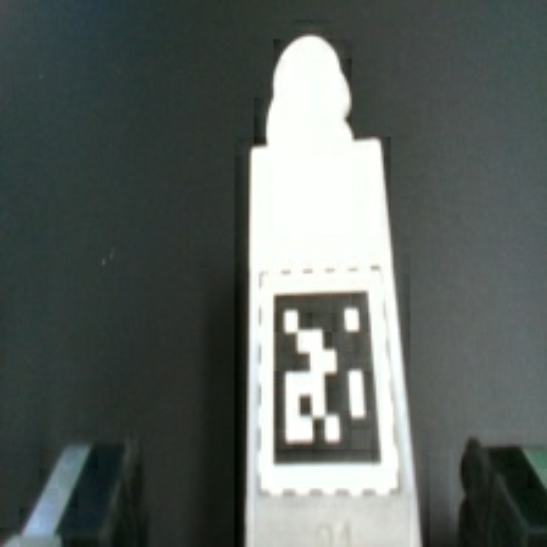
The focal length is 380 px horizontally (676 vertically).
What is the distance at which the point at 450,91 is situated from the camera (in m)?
0.132

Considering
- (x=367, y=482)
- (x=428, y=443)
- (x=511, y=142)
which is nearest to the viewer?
(x=367, y=482)

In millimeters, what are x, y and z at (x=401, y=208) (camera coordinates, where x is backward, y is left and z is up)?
(-120, -39, 11)

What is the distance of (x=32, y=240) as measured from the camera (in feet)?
0.397

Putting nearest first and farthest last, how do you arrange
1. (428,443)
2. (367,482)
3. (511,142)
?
1. (367,482)
2. (428,443)
3. (511,142)

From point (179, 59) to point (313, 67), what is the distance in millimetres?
59

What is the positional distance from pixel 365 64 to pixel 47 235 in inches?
4.33

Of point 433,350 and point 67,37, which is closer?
point 433,350

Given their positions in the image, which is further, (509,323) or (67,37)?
(67,37)

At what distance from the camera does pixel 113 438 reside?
4.05 inches

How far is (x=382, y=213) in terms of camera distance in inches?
3.29

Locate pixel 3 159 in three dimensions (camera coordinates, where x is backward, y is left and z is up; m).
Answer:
(-0.130, 0.092, 0.021)

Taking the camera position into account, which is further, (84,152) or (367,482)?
(84,152)

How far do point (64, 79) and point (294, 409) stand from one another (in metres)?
0.117

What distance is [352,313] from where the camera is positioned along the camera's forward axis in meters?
0.077

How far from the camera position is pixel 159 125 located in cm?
13.2

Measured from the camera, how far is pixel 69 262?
118 millimetres

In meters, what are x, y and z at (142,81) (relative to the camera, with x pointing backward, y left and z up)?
(-0.138, 0.048, 0.038)

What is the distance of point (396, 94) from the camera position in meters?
0.133

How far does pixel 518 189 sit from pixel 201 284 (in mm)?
100

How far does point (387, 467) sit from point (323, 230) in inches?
1.18

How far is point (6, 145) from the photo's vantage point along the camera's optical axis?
0.433 feet

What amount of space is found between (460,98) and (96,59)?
12.9cm
